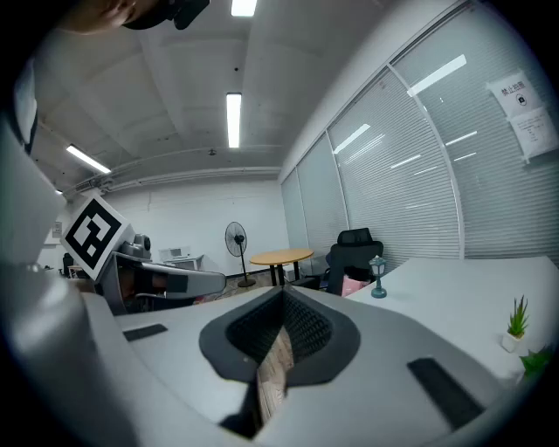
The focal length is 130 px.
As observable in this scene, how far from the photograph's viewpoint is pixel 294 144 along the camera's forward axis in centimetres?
246.8

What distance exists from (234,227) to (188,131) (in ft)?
8.074

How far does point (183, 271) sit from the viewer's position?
0.105 metres

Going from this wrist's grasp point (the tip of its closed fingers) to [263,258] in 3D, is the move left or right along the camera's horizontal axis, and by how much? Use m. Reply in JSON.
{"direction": "left", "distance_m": 0.257}

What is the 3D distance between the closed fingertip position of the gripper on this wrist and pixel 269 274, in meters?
3.401

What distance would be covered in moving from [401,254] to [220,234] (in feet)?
11.215

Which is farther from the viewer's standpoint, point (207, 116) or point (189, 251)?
point (189, 251)

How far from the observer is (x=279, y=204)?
3583mm

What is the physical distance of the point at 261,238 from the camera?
3.354 meters

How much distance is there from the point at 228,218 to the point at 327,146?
2759 mm

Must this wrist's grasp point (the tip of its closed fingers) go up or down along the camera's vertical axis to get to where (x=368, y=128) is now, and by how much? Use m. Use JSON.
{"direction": "up", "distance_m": 0.960}

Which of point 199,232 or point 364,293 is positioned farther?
point 199,232

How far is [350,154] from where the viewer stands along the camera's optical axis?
1.279 meters

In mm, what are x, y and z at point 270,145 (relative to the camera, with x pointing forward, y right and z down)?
(2903, -279, -1827)

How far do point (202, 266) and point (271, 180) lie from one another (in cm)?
294.7

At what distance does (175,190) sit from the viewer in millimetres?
2979

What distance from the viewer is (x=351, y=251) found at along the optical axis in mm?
1169

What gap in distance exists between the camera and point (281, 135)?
118.12 inches

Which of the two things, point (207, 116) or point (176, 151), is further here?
point (176, 151)

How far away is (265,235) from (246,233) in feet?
1.551

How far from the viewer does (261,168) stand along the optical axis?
3.177 metres

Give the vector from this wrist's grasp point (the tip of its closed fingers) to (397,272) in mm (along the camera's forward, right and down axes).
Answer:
(519, 716, 262)

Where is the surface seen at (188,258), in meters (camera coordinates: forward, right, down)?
(2.501, -2.066, 0.825)

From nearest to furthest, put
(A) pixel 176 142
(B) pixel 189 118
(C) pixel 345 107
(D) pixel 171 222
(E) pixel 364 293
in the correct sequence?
(E) pixel 364 293
(C) pixel 345 107
(B) pixel 189 118
(A) pixel 176 142
(D) pixel 171 222

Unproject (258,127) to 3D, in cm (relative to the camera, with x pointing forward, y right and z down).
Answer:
(262.8, -54.7, -216.8)

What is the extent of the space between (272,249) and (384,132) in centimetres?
315.2

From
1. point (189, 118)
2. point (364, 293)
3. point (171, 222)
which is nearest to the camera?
point (364, 293)
